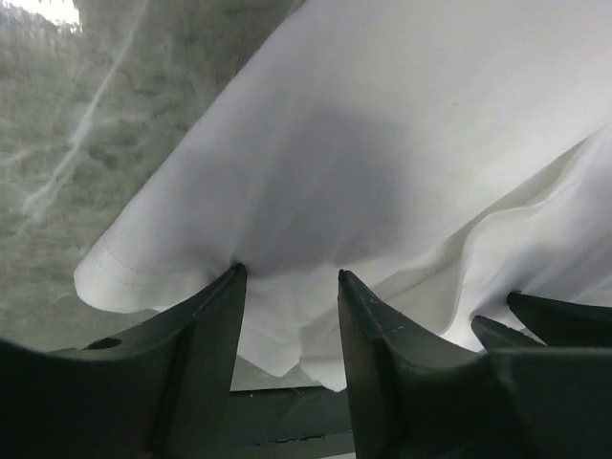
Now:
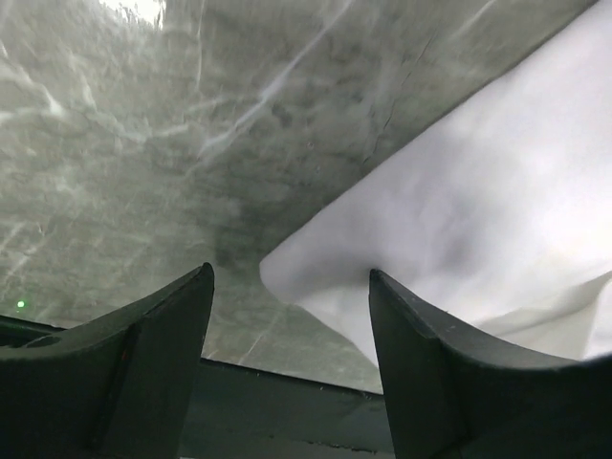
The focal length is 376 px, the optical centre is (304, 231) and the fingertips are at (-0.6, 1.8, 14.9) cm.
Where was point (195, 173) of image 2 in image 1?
[28, 231]
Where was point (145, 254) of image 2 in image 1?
[7, 319]
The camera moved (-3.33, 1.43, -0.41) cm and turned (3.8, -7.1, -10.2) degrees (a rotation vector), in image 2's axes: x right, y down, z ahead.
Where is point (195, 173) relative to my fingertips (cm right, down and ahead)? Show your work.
Same point in image 1: (28, 231)
Lens distortion: small
Without the rotation = (28, 231) rotated by (-3.8, 7.1, 10.2) degrees = (96, 214)
Shift in x = 96 − 195 = -99 px
Pixels from centre = 96 − 304 = -208 px
Depth = (focal length × move right − pixels from centre × move ahead) ÷ shift = (376 × (-3.33) − (-208) × (-0.41)) ÷ (-99) = (-1252.08 − 85.28) ÷ (-99) = -1337.36 ÷ (-99) = 13.5 cm
Right of the camera = (x − centre x) × depth ÷ focal length = (195 − 304) × 13.5 ÷ 376 = -3.9 cm
Down from the camera = (y − centre y) × depth ÷ focal length = (173 − 231) × 13.5 ÷ 376 = -2.1 cm
From the fingertips = (right, down, depth) − fingertips = (-3.9, -2.1, 13.5) − (-0.6, 1.8, 14.9) = (-3.3, -3.9, -1.4) cm
Would closing now pinch that exact spot? no
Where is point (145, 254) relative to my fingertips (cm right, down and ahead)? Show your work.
Same point in image 1: (7, 319)
Lens distortion: small
Without the rotation = (7, 319) rotated by (-3.8, 7.1, 10.2) degrees = (61, 290)
Shift in x = 61 − 145 = -84 px
Pixels from centre = 61 − 304 = -243 px
Depth = (focal length × move right − pixels from centre × move ahead) ÷ shift = (376 × (-3.33) − (-243) × (-0.41)) ÷ (-84) = (-1252.08 − 99.63) ÷ (-84) = -1351.71 ÷ (-84) = 16.1 cm
Right of the camera = (x − centre x) × depth ÷ focal length = (145 − 304) × 16.1 ÷ 376 = -6.8 cm
Down from the camera = (y − centre y) × depth ÷ focal length = (254 − 231) × 16.1 ÷ 376 = 1.0 cm
From the fingertips = (right, down, depth) − fingertips = (-6.8, 1.0, 16.1) − (-0.6, 1.8, 14.9) = (-6.2, -0.8, 1.2) cm
Would closing now pinch that exact spot? no
